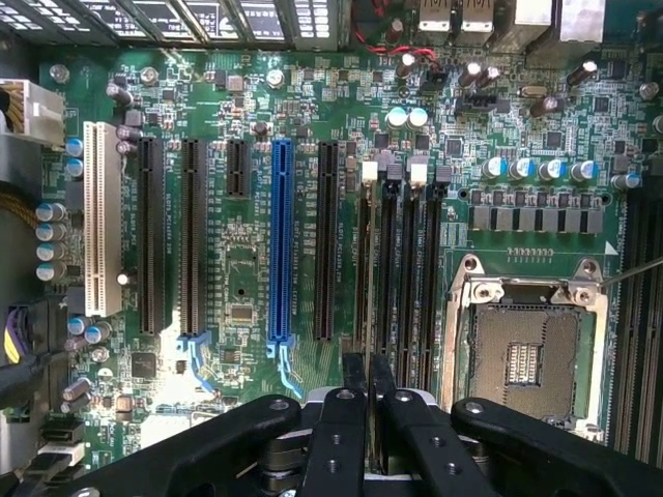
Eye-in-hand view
### Quick one: depth of the bare CPU socket at column 523, row 357 (m)?
0.191 m

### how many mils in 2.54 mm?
2.54 mm is 100 mils.

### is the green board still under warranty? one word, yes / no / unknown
Unknown

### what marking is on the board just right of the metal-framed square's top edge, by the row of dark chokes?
a small white triangle

### Guess how far the surface at column 327, row 376 is from the lens. [m]
0.194 m

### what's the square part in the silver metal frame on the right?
an empty CPU socket

### Distance of the surface at column 567, row 265 from the lens (m)?
0.189 m

### The bright-blue socket at column 281, row 238 to the surface at column 567, row 265, how far (m)?
0.133 m

